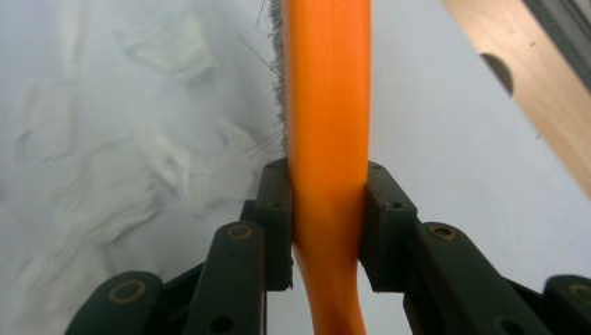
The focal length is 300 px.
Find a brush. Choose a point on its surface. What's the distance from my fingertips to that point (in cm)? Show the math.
Where the fingertips would meet: pixel (318, 184), depth ≈ 11.2 cm
Brush: pixel (321, 27), depth ≈ 7.7 cm
Ahead = object depth − fingertip depth = 7.7 − 11.2 = -3.5 cm
Right of the fingertips ≈ -0.2 cm
Down from the fingertips ≈ -4.2 cm
Total distance = √(ahead² + right² + down²) = √((-3.5)² + (-0.2)² + (-4.2)²) = 5.5 cm
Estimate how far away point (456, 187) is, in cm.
21.1
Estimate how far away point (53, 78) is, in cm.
16.1
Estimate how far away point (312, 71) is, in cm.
7.9
